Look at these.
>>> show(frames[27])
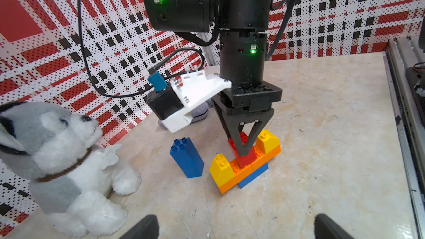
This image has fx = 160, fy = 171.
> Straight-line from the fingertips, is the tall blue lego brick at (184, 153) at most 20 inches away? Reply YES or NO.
YES
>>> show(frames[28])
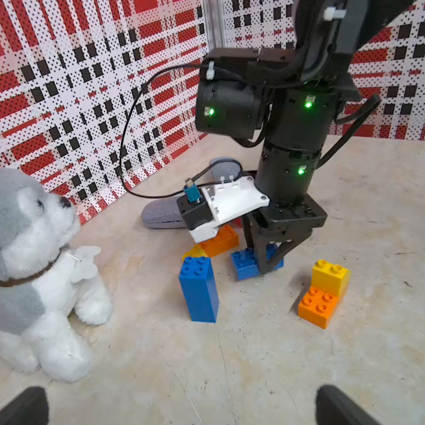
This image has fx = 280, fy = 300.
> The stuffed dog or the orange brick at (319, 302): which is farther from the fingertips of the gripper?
The orange brick
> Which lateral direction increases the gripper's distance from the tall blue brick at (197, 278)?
Left
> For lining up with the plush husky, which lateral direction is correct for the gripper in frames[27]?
Left
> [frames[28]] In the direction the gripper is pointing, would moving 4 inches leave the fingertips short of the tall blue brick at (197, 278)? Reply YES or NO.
YES
